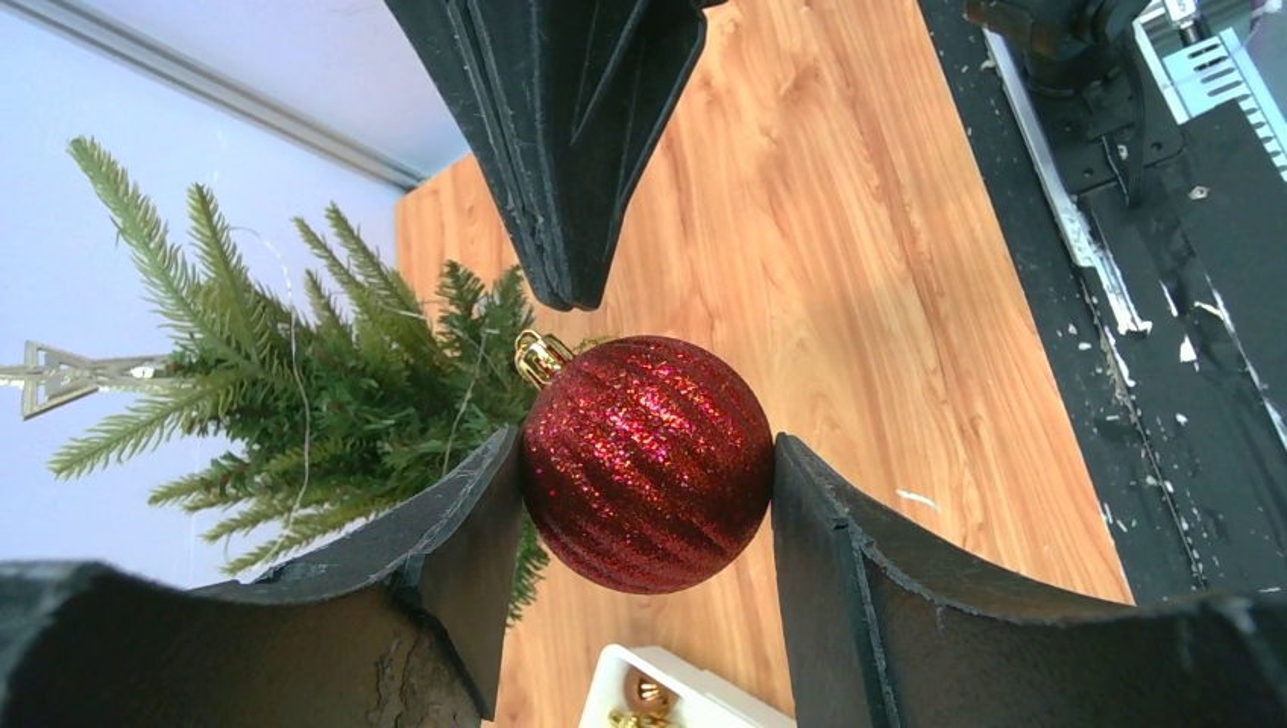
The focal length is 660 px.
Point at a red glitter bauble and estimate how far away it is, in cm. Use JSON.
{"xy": [645, 431], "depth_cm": 12.8}
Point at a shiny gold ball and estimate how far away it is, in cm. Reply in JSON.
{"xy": [650, 701], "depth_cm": 53.3}
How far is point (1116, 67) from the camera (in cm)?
45.3
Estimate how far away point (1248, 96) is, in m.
0.420
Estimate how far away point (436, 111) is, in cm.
85.1
